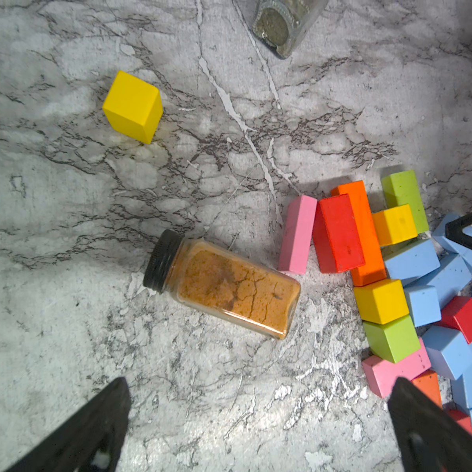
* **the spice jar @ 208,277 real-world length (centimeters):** 10
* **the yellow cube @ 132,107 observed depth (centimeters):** 18
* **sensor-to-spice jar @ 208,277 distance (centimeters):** 17
